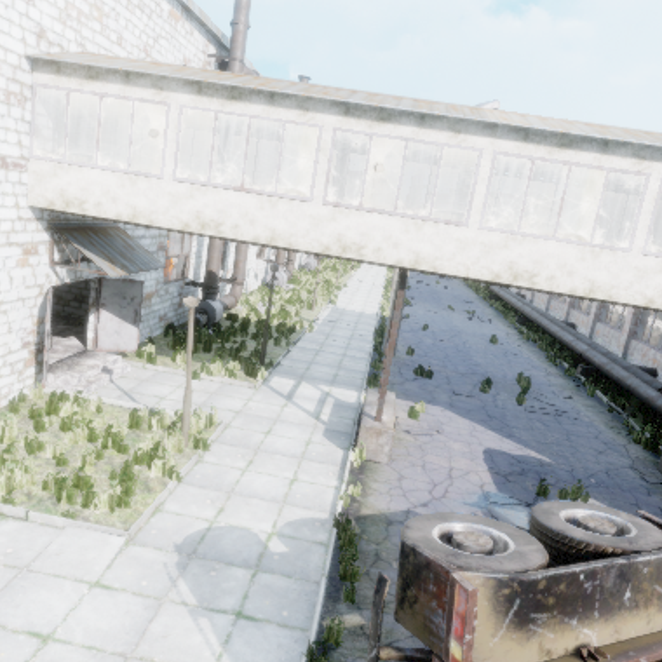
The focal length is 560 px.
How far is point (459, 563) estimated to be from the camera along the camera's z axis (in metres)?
4.49

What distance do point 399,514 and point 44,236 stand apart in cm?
1007

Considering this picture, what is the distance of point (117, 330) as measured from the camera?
1645cm

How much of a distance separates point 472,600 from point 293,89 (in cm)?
1014

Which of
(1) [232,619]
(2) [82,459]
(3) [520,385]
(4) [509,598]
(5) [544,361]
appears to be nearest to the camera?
(4) [509,598]

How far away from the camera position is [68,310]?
19754 mm

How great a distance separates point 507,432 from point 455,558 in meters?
12.2

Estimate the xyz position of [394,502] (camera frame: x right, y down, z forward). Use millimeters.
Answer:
(1261, 3379, 11059)

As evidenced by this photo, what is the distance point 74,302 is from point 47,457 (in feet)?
33.6

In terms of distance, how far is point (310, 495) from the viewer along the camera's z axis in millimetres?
10838

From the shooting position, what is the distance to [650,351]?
2303 centimetres

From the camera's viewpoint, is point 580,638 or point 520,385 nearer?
point 580,638

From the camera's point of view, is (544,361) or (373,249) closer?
(373,249)

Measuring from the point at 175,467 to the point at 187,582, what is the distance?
136 inches

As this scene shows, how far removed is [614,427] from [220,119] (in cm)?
1527

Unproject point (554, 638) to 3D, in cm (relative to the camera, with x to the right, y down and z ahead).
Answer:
(176, 241, 440)

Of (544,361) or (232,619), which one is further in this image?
(544,361)

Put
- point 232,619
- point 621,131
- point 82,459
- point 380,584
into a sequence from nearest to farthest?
point 380,584 < point 232,619 < point 82,459 < point 621,131

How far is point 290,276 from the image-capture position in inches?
1527

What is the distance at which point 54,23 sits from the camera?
1201 cm

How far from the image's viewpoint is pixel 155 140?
17.7 metres

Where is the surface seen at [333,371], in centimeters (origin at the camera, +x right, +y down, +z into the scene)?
(10, 140, 1940)

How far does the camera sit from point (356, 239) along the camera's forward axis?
11486 mm
